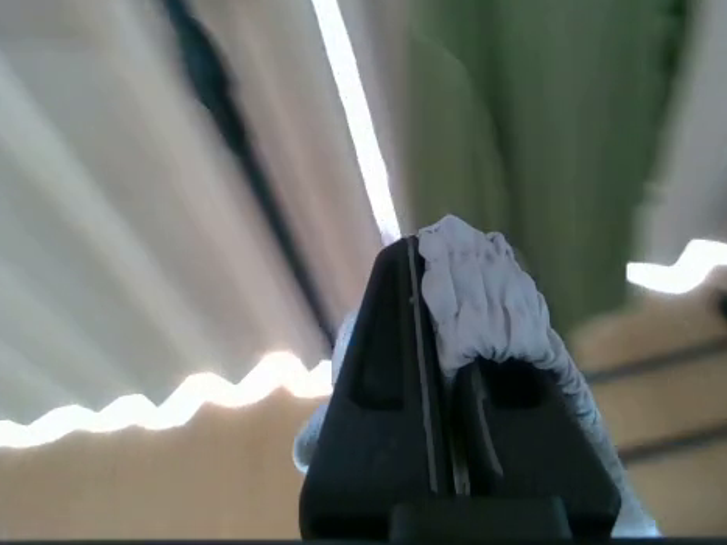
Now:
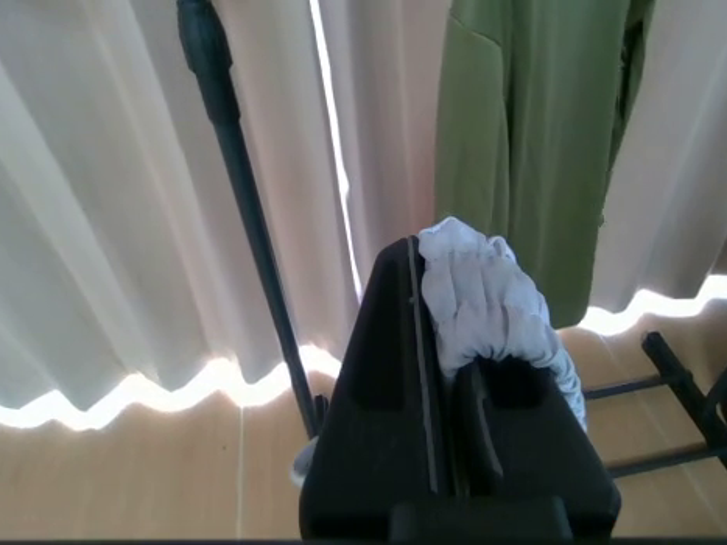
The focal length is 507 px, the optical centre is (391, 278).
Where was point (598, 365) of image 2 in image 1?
[666, 327]
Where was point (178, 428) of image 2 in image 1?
[244, 421]
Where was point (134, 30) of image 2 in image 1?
[145, 44]
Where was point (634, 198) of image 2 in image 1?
[696, 147]
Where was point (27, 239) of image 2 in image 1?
[80, 258]
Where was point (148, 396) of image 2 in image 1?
[214, 391]
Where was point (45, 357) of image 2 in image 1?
[116, 363]
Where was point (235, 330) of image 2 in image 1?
[287, 324]
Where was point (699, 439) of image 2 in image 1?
out of view
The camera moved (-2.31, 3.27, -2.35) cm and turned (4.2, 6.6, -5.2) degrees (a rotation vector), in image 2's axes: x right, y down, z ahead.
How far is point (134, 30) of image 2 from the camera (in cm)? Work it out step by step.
Same point in image 1: (145, 44)
Lens distortion: small
Without the rotation = (145, 44) rotated by (-4.2, -6.6, 5.2) degrees = (100, 50)
Shift in x = 100 − 134 = -34 px
Pixels from centre = 100 − 391 = -291 px
Depth = (focal length × move right − pixels from centre × move ahead) ÷ shift = (507 × (-2.31) − (-291) × (-2.35)) ÷ (-34) = (-1171.17 − 683.85) ÷ (-34) = -1855.02 ÷ (-34) = 54.6 cm
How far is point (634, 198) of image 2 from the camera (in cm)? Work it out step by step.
Same point in image 1: (696, 147)
Lens distortion: small
Without the rotation = (696, 147) rotated by (-4.2, -6.6, 5.2) degrees = (626, 216)
Shift in y = 216 − 198 = 18 px
Pixels from centre = 216 − 278 = -62 px
Depth = (focal length × move down − pixels from centre × move ahead) ÷ shift = (507 × 3.27 − (-62) × (-2.35)) ÷ 18 = (1657.89 − 145.7) ÷ 18 = 1512.19 ÷ 18 = 84.0 cm
